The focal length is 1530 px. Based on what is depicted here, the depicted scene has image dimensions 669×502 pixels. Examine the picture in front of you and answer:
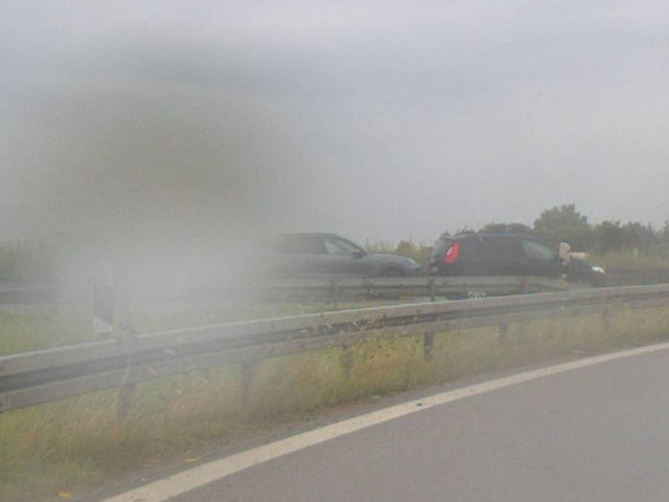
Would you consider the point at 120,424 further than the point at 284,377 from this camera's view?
No

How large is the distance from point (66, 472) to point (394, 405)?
4.28m

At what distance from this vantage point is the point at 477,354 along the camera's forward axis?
1690 cm

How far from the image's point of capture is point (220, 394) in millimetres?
10859

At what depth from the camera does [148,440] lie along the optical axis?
1038 centimetres

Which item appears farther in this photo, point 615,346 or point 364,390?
point 615,346

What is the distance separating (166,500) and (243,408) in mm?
3377

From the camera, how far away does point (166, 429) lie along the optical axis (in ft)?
36.1

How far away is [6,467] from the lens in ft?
30.7

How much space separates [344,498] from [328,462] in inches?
53.4

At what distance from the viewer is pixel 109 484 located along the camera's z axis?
8.98 m

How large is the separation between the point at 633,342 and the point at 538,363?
10.9ft

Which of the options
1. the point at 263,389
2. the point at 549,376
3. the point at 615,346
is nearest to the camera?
the point at 263,389

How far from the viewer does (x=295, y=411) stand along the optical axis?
490 inches

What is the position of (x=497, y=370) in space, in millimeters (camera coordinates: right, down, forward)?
(1727, 1215, 16296)

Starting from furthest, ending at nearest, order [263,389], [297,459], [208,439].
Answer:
[263,389], [208,439], [297,459]

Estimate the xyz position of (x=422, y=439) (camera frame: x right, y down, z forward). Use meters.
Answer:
(0.63, 1.28, 10.99)

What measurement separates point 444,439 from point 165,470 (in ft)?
7.38

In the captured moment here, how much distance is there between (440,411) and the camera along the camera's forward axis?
12467 mm

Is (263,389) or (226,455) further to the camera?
(263,389)

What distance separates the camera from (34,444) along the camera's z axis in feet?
32.2

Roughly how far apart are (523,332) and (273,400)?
7.60m

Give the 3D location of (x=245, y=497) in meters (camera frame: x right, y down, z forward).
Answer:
(-0.48, 1.29, 8.57)
